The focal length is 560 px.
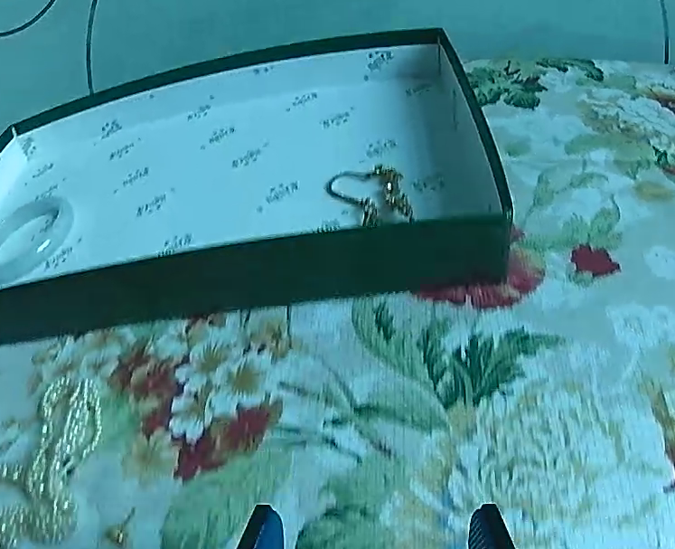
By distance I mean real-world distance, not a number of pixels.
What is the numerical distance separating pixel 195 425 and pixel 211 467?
0.020 m

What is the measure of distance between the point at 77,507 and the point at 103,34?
39.4 centimetres

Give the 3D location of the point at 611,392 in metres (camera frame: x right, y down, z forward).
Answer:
(0.094, 0.038, 0.173)

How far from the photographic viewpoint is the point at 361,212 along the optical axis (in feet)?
0.862

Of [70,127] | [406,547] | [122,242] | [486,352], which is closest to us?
[406,547]

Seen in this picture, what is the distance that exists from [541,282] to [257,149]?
0.611ft

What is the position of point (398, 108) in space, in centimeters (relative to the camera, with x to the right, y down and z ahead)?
(3.6, -10.5, 33.6)

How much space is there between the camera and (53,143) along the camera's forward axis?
396 mm

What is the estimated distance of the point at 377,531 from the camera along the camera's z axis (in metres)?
0.152

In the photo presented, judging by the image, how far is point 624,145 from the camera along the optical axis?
0.281 metres

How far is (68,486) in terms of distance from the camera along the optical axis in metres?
0.180

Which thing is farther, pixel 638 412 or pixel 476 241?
pixel 476 241

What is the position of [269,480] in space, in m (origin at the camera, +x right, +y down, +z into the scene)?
(-0.023, 0.066, 0.170)

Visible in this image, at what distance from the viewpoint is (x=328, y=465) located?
17.1cm

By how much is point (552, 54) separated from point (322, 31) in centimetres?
18.9

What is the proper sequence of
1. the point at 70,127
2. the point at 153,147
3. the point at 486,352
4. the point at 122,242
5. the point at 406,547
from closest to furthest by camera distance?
1. the point at 406,547
2. the point at 486,352
3. the point at 122,242
4. the point at 153,147
5. the point at 70,127

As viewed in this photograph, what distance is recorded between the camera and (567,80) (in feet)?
1.149

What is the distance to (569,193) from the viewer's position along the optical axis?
0.837ft

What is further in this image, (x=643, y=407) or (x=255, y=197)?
(x=255, y=197)

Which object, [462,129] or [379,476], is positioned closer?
[379,476]

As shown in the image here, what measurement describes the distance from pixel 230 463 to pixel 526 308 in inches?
4.87

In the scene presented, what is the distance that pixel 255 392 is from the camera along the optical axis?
0.651 feet

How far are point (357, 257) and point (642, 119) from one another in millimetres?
228
